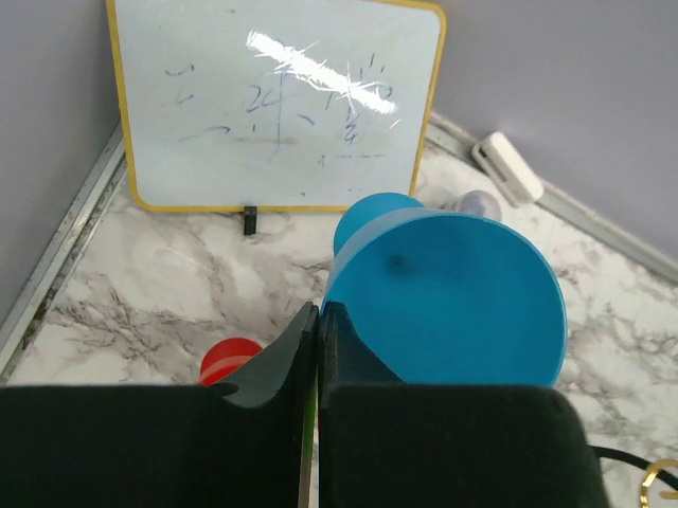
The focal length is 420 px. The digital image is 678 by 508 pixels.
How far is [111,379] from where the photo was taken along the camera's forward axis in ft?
1.36

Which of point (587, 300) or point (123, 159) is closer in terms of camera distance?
point (123, 159)

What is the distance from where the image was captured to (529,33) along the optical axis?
0.38 metres

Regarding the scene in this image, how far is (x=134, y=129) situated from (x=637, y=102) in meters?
0.48

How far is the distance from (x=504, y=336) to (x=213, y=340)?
348mm

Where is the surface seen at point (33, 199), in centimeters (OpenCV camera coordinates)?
(-27.3, -5.3, 36.2)

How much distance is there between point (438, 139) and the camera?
548 millimetres

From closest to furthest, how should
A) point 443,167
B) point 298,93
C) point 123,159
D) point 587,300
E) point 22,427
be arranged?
point 22,427 < point 298,93 < point 123,159 < point 443,167 < point 587,300

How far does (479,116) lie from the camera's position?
1.724 ft

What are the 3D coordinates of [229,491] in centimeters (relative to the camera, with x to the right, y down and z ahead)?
(-1.1, 2.2, 3.8)

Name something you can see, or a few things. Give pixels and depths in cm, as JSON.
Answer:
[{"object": "white eraser", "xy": [505, 167], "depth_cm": 53.2}, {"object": "whiteboard", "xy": [274, 106], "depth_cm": 39.7}]

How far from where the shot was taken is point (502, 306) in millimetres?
174

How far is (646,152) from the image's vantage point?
0.46m

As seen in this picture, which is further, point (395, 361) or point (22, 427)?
point (395, 361)

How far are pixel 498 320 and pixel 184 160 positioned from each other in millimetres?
335

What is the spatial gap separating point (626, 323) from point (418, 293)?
1.853ft

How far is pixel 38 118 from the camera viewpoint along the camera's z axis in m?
0.32

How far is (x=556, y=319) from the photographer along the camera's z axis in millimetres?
151
